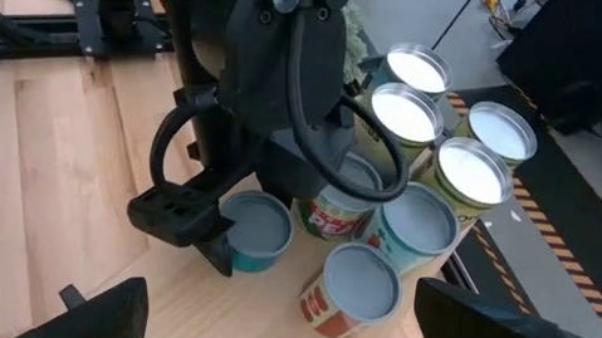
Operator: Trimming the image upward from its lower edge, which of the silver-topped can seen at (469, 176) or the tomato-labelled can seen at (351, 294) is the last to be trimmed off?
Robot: The silver-topped can.
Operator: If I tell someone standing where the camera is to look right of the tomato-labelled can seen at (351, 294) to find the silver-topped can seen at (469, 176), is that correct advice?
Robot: Yes.
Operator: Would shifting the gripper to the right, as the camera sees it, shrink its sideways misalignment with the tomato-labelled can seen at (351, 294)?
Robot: Yes.
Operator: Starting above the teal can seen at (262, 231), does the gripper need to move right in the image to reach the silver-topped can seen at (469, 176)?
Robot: Yes.
